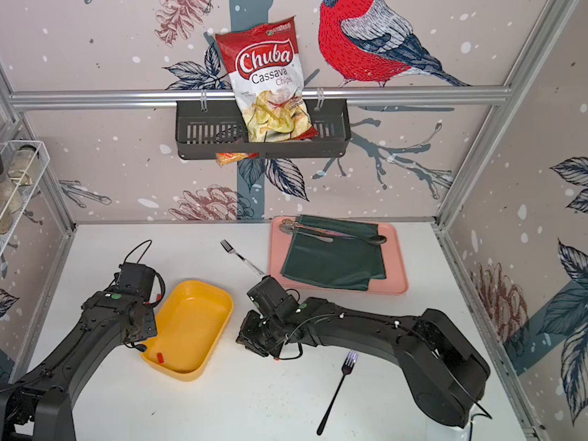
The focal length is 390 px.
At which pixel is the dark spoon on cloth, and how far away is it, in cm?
(311, 231), 120.9 cm
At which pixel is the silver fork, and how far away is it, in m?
(225, 245), 1.166 m
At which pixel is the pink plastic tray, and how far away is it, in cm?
(395, 256), 113.3 cm
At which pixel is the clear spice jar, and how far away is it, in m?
(21, 167), 0.857 m
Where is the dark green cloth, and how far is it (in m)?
(349, 264), 1.124 m
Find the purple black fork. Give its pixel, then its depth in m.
(352, 359), 0.929 m
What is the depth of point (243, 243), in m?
1.173
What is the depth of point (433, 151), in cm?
110.6
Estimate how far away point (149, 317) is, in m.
0.815
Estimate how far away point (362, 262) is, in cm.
112.7
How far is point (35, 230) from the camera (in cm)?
112.3
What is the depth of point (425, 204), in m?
1.242
